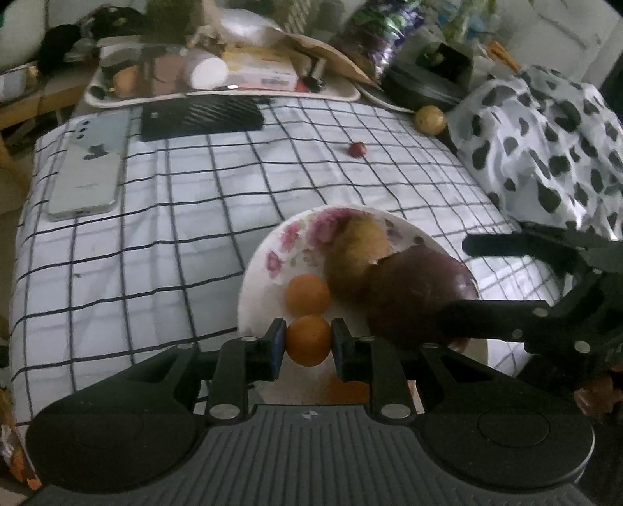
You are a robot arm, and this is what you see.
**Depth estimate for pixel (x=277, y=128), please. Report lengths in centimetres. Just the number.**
33.0

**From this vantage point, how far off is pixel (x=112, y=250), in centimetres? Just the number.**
18.9

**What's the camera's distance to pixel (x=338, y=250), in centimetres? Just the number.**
20.6

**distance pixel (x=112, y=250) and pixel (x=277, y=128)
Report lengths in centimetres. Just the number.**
23.7

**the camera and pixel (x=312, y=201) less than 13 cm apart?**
no

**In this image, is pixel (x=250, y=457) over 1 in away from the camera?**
yes

